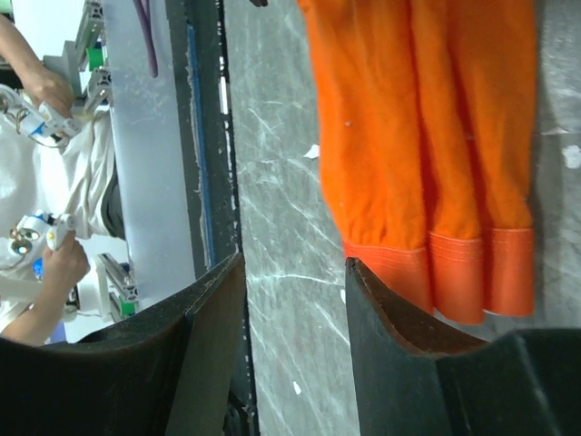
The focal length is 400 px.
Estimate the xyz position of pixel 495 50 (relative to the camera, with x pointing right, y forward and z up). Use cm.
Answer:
(6.6, 12.4, 5.4)

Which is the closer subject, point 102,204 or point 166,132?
point 166,132

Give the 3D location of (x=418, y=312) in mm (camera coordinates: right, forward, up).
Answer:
(29, 89, -22)

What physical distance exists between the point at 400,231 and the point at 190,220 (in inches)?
13.06

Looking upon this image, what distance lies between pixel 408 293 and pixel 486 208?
45 millimetres

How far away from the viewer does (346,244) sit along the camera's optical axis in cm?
18.2

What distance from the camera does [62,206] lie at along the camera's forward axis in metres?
1.04

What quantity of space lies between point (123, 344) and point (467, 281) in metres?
0.11

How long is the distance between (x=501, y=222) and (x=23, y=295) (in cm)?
107.7

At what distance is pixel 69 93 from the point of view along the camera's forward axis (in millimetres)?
921

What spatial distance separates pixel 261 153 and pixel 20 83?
0.85m

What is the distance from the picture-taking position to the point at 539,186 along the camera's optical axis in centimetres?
13.2

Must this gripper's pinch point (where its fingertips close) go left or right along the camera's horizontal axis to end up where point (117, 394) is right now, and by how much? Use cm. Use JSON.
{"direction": "left", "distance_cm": 2.4}

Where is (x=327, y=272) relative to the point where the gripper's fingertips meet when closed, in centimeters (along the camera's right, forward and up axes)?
(2.2, 9.6, -1.6)

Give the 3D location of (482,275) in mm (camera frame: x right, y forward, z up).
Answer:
(67, 134, -20)

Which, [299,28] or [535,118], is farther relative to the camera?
[299,28]

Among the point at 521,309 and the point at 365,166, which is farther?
the point at 365,166

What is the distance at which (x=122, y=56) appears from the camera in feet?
2.10

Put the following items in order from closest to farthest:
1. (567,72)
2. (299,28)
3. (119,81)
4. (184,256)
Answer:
(567,72), (299,28), (184,256), (119,81)

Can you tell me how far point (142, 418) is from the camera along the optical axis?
62mm

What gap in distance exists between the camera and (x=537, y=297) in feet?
0.45

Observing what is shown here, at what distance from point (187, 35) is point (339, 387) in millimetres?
335

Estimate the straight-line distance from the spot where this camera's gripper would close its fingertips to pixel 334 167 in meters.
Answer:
0.05

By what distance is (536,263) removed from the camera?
136mm

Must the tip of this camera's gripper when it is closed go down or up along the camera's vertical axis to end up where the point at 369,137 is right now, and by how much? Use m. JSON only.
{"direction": "up", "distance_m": 0.052}

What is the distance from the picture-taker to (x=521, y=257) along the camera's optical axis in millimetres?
127

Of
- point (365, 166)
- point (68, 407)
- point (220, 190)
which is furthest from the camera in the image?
point (220, 190)
